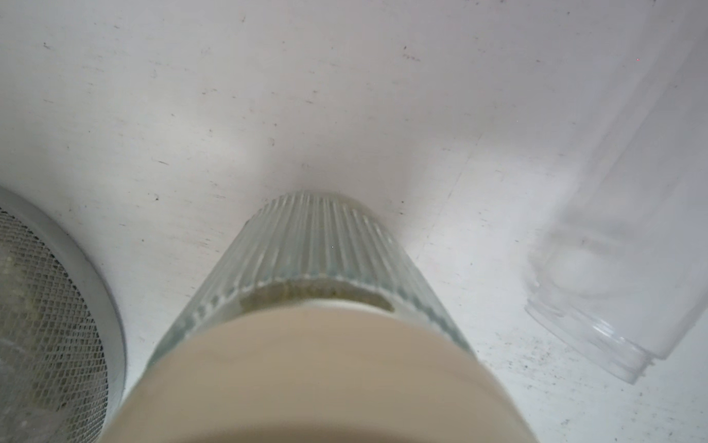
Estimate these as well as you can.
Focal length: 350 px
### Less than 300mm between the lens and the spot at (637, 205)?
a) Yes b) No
a

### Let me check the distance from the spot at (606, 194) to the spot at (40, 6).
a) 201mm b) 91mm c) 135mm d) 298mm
d

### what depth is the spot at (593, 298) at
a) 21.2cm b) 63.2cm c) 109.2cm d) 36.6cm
a

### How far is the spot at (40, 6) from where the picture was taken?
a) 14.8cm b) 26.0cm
a

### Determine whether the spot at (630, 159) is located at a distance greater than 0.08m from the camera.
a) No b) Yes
b

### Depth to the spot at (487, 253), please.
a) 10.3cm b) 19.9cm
b

